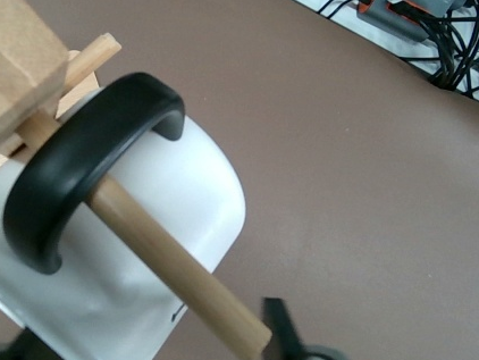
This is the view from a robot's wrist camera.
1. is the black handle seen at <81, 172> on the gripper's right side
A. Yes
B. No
B
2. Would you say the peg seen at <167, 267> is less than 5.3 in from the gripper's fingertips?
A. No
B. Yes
B
